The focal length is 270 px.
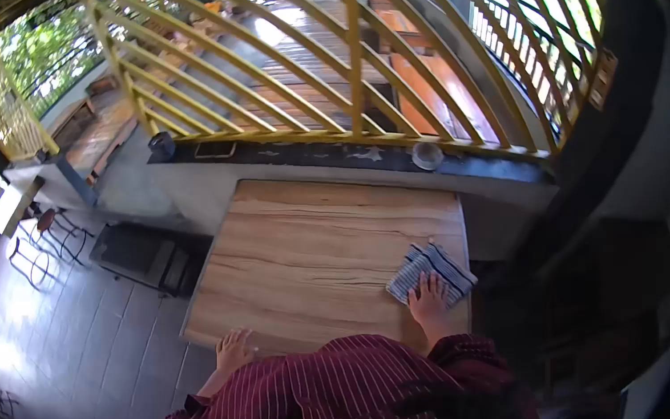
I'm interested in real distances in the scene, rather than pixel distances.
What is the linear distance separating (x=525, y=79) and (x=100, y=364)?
2.664 m

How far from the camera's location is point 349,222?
0.873 metres

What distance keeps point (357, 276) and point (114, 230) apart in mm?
1849

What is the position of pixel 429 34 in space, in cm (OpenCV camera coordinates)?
(29.1, -48.8, 63.3)

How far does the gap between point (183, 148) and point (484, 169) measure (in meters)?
1.203

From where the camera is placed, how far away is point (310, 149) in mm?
958

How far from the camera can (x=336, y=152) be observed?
0.940m

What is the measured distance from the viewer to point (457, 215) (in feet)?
2.838

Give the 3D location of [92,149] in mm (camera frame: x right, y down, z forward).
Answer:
(-2228, -552, 1743)

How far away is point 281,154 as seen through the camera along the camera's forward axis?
96.4cm

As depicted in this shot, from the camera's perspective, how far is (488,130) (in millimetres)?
1193

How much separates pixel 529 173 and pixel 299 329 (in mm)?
1002

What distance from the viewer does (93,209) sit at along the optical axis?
5.021ft

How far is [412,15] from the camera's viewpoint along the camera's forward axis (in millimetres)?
593

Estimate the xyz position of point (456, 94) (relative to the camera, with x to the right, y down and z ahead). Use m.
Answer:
(0.892, -0.791, 1.685)

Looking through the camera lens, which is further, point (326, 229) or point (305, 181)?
point (305, 181)

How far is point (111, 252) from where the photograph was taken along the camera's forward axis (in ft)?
5.149

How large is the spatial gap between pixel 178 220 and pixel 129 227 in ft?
1.848

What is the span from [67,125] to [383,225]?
4145 mm
